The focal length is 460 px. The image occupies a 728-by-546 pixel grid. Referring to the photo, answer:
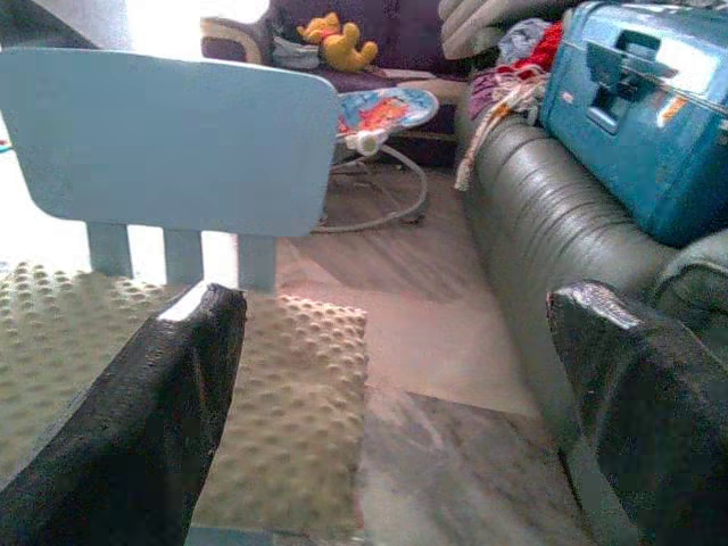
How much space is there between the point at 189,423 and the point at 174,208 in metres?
0.53

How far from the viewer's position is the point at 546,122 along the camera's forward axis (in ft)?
3.47

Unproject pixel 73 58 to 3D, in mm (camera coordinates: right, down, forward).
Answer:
(-308, -220, 490)

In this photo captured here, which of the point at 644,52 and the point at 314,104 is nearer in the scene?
the point at 314,104

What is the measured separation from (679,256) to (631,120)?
300 millimetres

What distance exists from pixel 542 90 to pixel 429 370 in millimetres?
744

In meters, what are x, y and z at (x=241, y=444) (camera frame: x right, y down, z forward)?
(-0.106, 0.153, 0.399)

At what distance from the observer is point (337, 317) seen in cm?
56.0

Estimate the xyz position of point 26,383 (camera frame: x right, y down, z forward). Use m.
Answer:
(-0.306, 0.107, 0.420)

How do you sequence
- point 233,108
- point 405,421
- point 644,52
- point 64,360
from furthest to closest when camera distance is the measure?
1. point 405,421
2. point 644,52
3. point 233,108
4. point 64,360

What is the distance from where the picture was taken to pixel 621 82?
765mm

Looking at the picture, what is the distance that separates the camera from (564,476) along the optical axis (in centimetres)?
85.4

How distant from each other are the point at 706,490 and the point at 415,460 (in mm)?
862

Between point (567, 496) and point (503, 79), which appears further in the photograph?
point (503, 79)

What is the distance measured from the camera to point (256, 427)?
41.2 cm

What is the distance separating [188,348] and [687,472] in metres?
0.07

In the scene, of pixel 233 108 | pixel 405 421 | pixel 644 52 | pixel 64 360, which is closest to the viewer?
pixel 64 360

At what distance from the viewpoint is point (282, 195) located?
0.55 m

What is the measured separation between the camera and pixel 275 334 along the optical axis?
50.7cm

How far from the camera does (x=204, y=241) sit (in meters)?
0.62

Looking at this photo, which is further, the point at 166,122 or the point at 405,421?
the point at 405,421

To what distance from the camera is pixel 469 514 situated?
0.79m

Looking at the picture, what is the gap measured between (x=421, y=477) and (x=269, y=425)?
51.5cm
